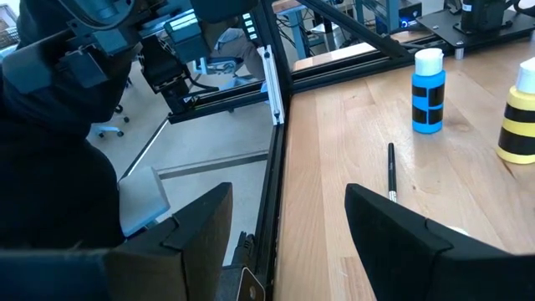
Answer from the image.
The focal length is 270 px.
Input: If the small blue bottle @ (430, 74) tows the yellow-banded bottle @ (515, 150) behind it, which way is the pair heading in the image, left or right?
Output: left
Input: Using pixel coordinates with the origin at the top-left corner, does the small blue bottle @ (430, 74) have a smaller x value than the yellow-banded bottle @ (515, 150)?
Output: yes
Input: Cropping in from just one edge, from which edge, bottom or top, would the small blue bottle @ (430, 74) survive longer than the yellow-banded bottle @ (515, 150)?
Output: bottom
